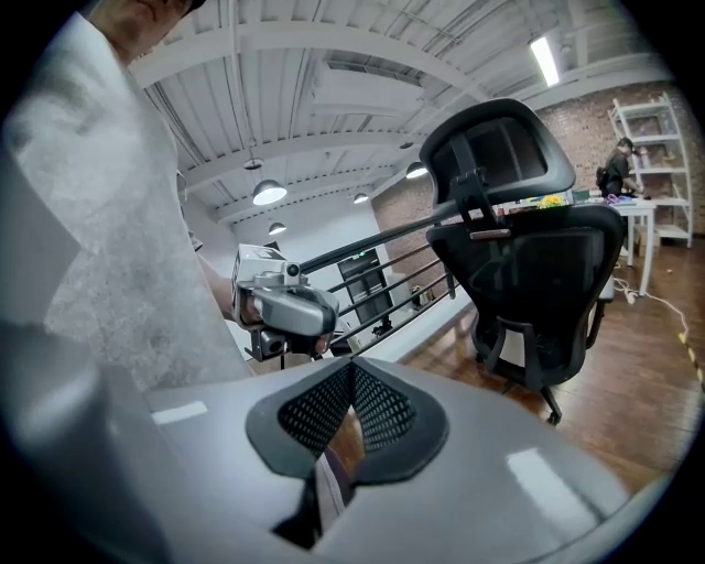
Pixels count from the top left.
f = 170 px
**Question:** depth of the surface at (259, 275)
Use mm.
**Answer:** 193 millimeters.

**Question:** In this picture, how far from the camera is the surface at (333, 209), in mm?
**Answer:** 6102 millimeters.

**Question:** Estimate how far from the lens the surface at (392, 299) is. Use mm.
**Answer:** 7530 millimeters.

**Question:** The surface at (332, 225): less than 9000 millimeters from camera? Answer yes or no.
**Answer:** Yes.

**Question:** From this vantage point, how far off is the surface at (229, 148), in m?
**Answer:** 1.765 meters.

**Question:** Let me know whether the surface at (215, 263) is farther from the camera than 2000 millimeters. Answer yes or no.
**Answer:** Yes.

